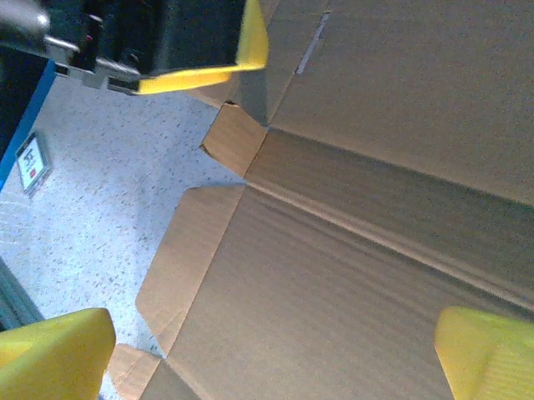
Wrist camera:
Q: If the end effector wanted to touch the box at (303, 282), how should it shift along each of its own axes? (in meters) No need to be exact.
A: The gripper should go 0.02 m right, 0.08 m down and 0.11 m forward.
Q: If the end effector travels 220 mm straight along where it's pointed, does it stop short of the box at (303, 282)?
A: No
